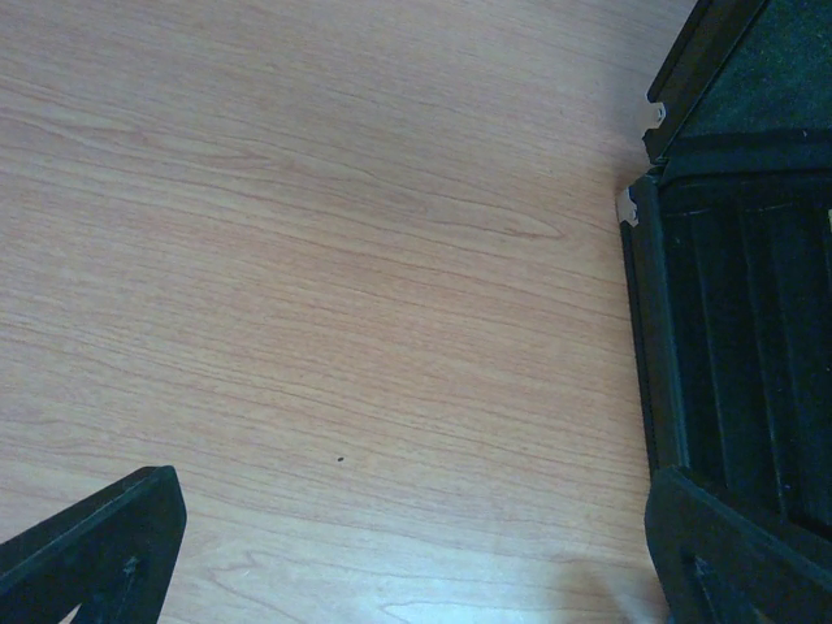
the black case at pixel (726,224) vertical alignment error from the tool axis, hand camera (centimetres): 0.5 up
TCP lateral offset to the black case (centimetres): 15.9 to the right
forward distance from the fingertips along the approach axis to the black case (centimetres): 18.2
